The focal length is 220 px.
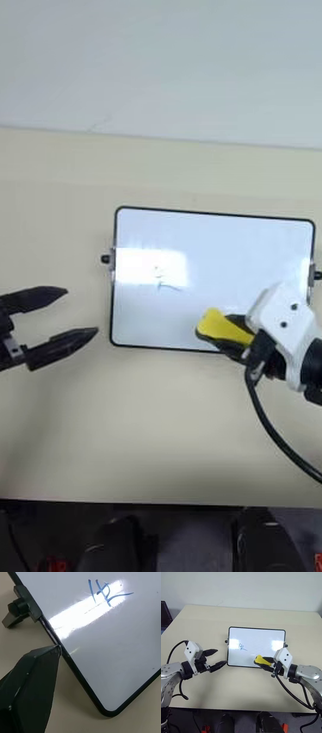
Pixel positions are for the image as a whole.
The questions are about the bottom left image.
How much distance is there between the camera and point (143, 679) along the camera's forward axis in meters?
0.208

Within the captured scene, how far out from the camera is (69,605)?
19.6 cm

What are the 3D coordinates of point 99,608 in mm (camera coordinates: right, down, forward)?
(18, -43, 205)

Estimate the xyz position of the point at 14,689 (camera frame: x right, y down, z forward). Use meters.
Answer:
(-0.019, 0.011, 0.069)

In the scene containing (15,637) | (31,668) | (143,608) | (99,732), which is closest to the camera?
(31,668)

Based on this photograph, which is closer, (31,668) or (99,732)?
(31,668)

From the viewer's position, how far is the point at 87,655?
0.195 meters

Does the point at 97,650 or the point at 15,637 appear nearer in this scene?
the point at 97,650

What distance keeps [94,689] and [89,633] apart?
0.049 metres

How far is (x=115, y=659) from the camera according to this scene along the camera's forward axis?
0.202 meters

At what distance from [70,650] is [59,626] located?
2.3 cm

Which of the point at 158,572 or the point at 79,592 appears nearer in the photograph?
the point at 79,592

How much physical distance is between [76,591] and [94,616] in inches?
1.14

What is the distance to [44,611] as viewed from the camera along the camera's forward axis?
0.621 feet

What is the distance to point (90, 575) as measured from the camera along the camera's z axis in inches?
8.15

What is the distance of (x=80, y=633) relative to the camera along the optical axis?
19.6 cm

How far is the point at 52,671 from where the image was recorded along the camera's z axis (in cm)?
9.8

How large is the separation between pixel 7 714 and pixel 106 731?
0.462 ft

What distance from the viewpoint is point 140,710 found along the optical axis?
0.198 meters

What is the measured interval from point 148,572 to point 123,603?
5.5 cm

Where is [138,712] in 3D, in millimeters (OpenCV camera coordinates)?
(54, 56, 197)

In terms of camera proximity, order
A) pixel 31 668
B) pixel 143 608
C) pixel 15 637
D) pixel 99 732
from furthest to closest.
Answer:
pixel 15 637
pixel 143 608
pixel 99 732
pixel 31 668
